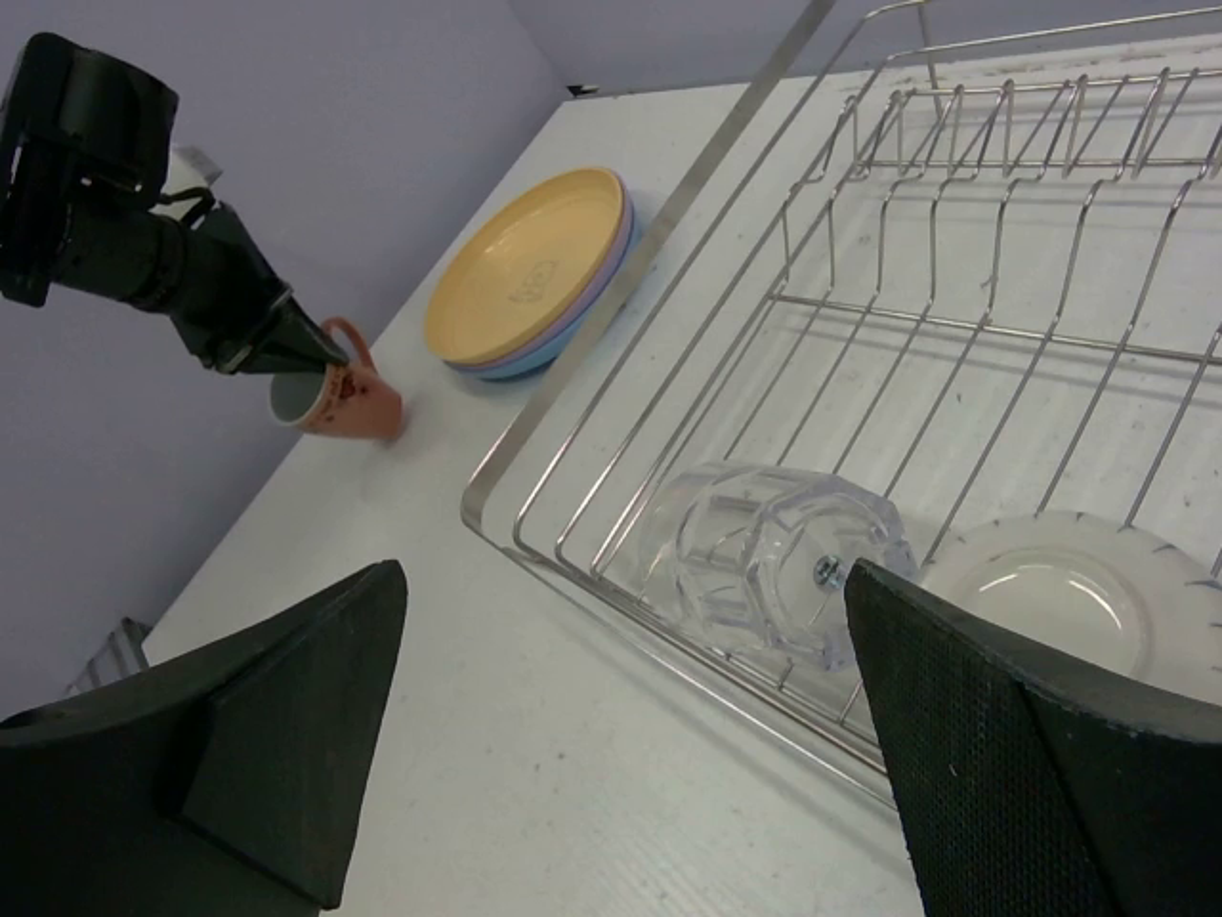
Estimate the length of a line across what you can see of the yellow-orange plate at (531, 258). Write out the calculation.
Actual size ~ 19.5 cm
Opposite edges: (437, 355), (615, 177)
Apparent size = sqrt((615 - 437)**2 + (355 - 177)**2) = 252 px
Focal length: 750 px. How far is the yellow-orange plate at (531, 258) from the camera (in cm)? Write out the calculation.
Distance = focal length * actual size / apparent size = 750 * 19.5 / 252 = 58.0 cm
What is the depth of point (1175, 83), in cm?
39.9
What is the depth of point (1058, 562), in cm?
23.0
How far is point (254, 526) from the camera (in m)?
0.691
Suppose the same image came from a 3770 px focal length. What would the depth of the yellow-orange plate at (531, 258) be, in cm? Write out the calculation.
Distance = focal length * actual size / apparent size = 3770 * 19.5 / 252 = 291.7 cm
